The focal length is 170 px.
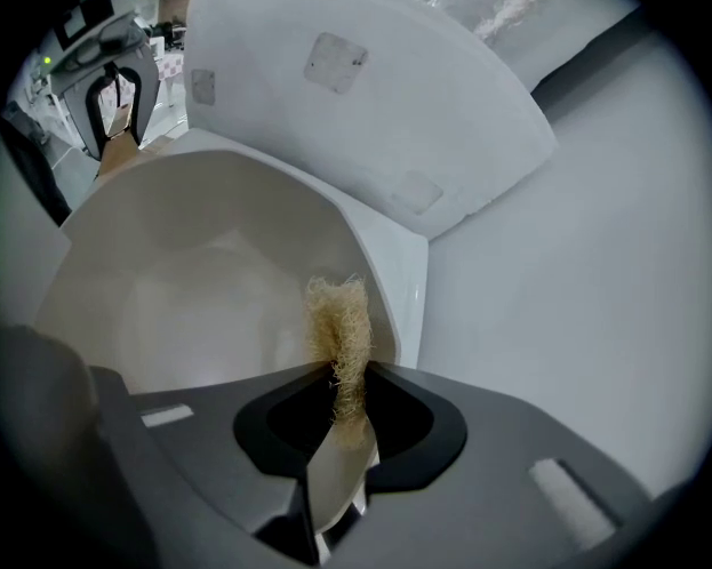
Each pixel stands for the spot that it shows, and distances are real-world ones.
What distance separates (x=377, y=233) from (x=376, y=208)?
0.061 m

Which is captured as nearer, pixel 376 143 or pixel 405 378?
pixel 405 378

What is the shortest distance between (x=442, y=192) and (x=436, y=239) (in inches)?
3.49

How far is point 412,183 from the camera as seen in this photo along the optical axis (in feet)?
0.671

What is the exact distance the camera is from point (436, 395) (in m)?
0.057

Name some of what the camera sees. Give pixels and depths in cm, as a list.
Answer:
- straw-coloured loofah scrubber (338, 330): 10.1 cm

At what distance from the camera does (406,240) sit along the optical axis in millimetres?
239

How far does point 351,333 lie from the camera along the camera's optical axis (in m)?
0.097

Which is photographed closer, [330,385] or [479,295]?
[330,385]

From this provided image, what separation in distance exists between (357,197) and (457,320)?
0.723 feet

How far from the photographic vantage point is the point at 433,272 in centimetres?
25.9

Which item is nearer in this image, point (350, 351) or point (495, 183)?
point (350, 351)

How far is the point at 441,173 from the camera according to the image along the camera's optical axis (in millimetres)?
180

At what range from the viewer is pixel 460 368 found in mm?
159

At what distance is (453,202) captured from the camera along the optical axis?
20.9 centimetres

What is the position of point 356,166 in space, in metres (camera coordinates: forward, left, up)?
(0.203, 0.000, 0.158)

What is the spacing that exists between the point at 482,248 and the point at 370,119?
0.671 feet

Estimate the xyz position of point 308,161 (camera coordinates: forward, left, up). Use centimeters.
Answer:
(20.9, 6.8, 17.4)
